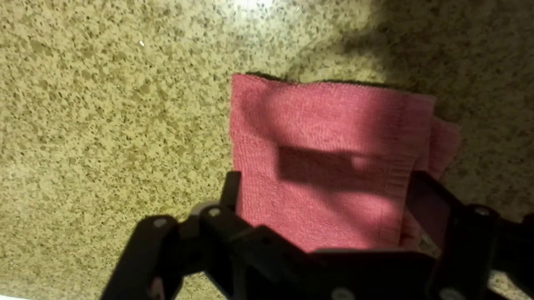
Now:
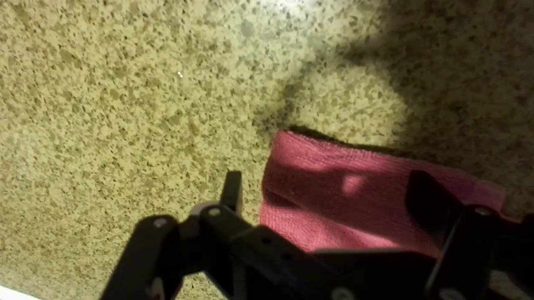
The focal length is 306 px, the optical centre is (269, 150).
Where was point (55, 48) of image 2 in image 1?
[25, 40]
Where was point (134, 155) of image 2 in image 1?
[113, 131]
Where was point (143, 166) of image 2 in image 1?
[123, 140]
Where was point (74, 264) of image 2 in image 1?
[74, 257]
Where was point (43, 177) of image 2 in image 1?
[32, 172]
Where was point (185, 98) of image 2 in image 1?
[150, 66]
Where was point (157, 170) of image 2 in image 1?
[137, 142]
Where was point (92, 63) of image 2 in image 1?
[61, 48]
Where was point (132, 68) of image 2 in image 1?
[98, 46]
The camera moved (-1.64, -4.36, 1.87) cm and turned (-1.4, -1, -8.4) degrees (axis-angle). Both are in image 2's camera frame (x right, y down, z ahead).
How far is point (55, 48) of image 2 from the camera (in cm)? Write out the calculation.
In image 1: (25, 40)
Lens distortion: small
With the camera's turn undone = (25, 40) rotated by (1.4, 1, 8.4) degrees = (50, -1)
Shift in y = -1 − 48 = -49 px
Pixels from centre = -1 − 150 = -151 px
Depth = (focal length × move down − pixels from centre × move ahead) / shift = (306 × (-4.36) − (-151) × 1.87) / (-49) = (-1334.16 − (-282.37)) / (-49) = -1051.79 / (-49) = 21.5 cm
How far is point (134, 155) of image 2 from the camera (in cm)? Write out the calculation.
In image 1: (113, 131)
Lens distortion: small
With the camera's turn undone = (113, 131) rotated by (1.4, 1, 8.4) degrees = (124, 102)
Shift in y = 102 − 155 = -53 px
Pixels from centre = 102 − 150 = -48 px
Depth = (focal length × move down − pixels from centre × move ahead) / shift = (306 × (-4.36) − (-48) × 1.87) / (-53) = (-1334.16 − (-89.76)) / (-53) = -1244.4 / (-53) = 23.5 cm
